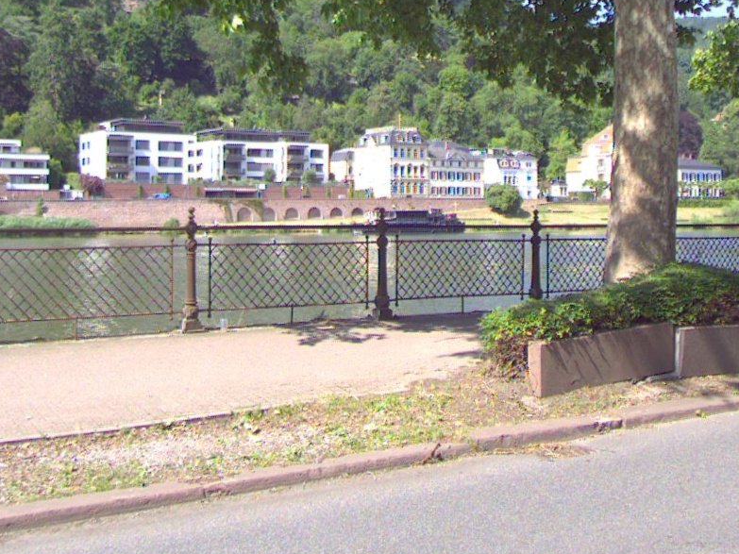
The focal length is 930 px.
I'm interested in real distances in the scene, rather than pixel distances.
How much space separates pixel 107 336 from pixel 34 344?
70 cm

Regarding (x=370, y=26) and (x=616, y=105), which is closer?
(x=616, y=105)

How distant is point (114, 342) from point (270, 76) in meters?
3.10

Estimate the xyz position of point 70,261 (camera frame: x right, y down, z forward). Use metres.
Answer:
(-3.03, -0.15, 9.31)

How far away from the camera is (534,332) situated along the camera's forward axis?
24.2 feet

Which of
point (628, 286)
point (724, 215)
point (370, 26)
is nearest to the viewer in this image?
point (628, 286)

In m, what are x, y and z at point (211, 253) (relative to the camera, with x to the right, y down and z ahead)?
(-1.76, -0.25, 10.28)

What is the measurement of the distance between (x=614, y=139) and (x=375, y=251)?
3.45 m

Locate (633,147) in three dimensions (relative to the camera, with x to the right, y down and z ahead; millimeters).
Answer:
(2519, -1191, 8957)

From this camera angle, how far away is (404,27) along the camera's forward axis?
14459 mm

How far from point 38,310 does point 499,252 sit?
6035 millimetres

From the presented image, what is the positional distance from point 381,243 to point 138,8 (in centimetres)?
403

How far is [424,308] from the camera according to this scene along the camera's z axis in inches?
474

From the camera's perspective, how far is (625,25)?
29.0 feet

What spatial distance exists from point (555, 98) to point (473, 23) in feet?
8.00

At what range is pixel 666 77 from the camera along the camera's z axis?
8.97 metres

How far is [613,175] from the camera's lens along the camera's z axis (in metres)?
9.11

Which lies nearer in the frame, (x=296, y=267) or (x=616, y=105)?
(x=616, y=105)

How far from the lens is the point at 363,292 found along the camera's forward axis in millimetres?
11333

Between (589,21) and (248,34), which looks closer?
(248,34)

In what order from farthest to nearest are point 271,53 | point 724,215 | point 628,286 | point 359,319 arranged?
point 724,215 > point 359,319 > point 271,53 > point 628,286

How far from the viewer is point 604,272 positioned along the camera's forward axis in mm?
9181

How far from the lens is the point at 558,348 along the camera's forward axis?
24.3 feet
